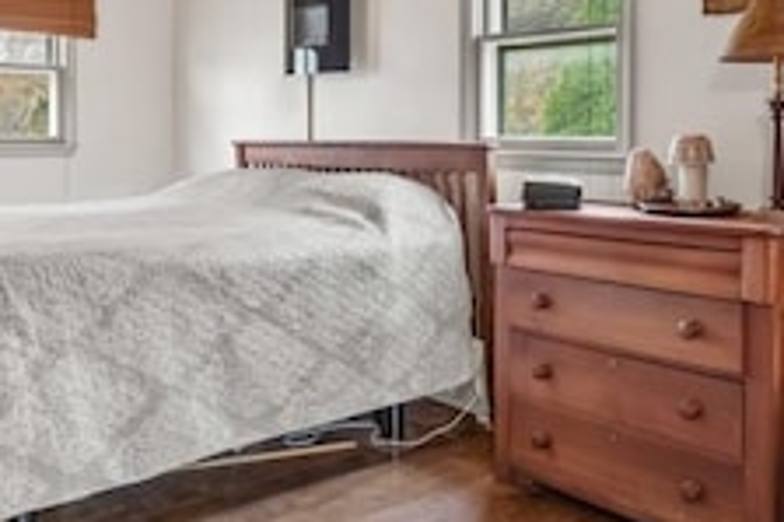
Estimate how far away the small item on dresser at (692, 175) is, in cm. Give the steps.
Endpoints: (694, 132), (689, 207)
Physical span ~ 21.8 cm
Apparent span = sqrt((694 - 689)**2 + (207 - 132)**2) = 75 px
Focal length ~ 930 px
Distance = focal length * physical span / apparent span = 930 * 21.8 / 75 = 270.3 cm
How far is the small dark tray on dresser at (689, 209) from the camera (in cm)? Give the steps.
Endpoints: (636, 208), (743, 208)
Physical span ~ 30.2 cm
Apparent span = 743 - 636 = 107 px
Distance = focal length * physical span / apparent span = 930 * 30.2 / 107 = 262.5 cm
